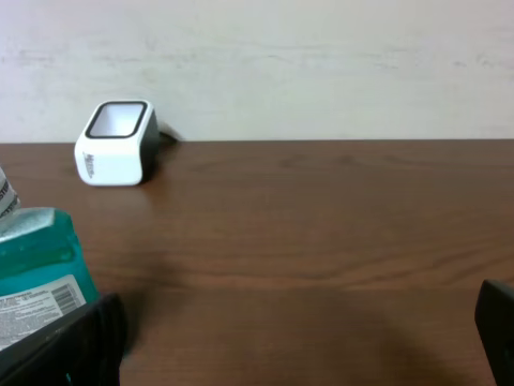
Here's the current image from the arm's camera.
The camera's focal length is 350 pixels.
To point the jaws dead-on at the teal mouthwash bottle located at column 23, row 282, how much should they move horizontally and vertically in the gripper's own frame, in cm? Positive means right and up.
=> (-15, -5)
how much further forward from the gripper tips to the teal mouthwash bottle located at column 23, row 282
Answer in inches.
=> 3
